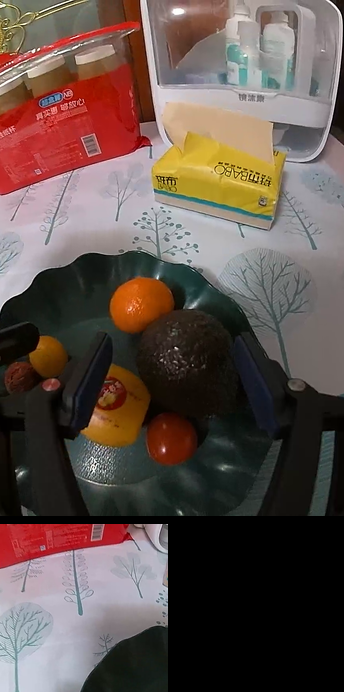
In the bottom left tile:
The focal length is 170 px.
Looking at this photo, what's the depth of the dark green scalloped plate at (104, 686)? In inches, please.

5.6 inches

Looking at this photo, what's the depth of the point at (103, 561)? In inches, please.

11.7 inches

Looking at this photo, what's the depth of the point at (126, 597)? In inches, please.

9.4 inches

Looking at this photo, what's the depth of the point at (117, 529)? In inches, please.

12.0 inches

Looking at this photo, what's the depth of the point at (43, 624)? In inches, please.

8.5 inches

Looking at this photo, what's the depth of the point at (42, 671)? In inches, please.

7.0 inches

